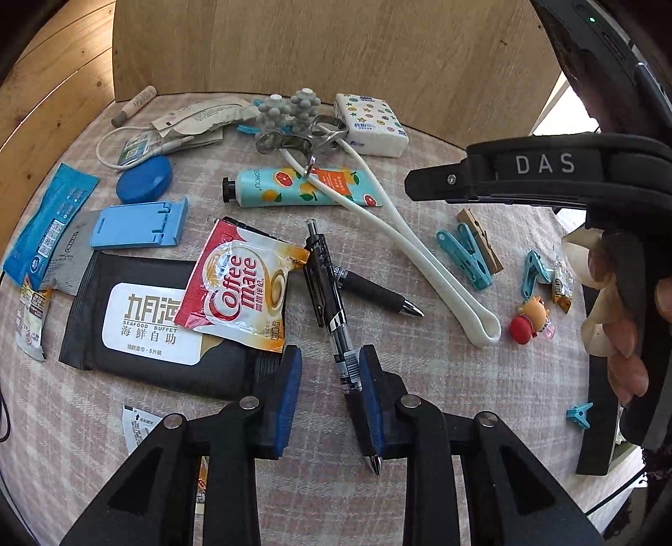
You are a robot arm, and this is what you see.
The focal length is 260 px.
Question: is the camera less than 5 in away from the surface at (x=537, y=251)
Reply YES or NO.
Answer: NO

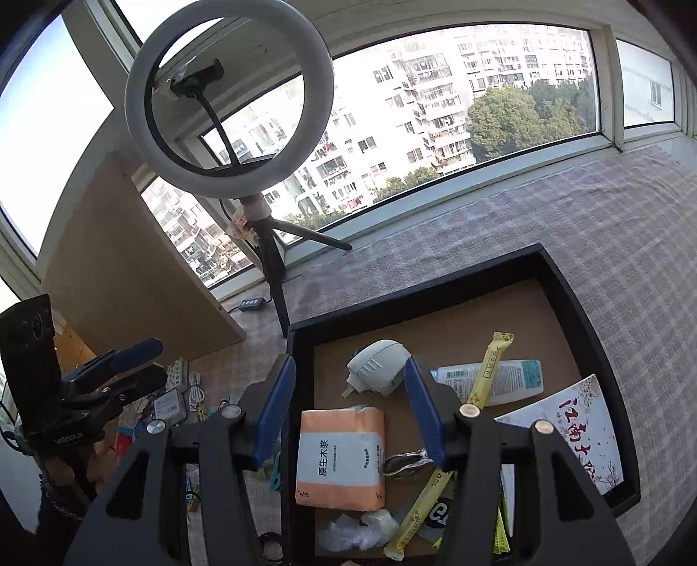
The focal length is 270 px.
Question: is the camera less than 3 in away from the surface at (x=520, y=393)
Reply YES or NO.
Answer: NO

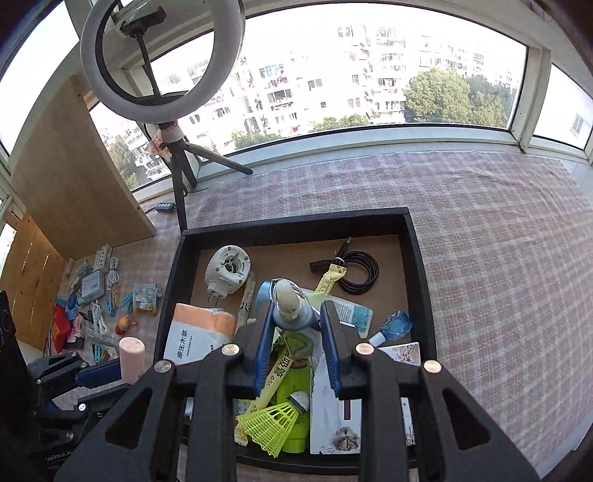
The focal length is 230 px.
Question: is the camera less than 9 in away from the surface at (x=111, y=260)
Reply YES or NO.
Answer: NO

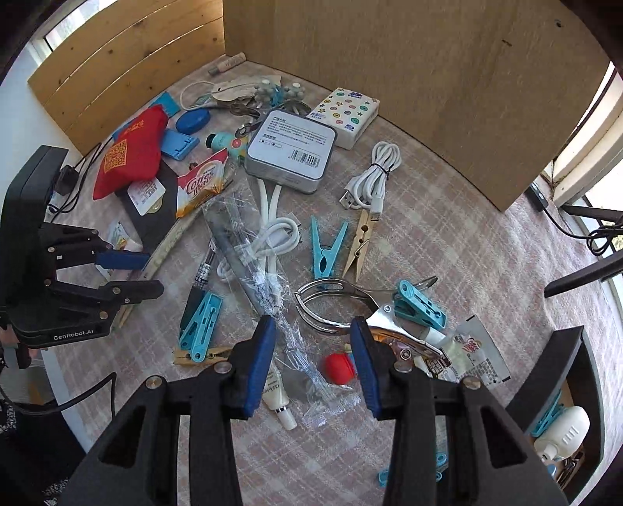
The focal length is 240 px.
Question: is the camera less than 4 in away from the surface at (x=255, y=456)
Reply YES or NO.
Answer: NO

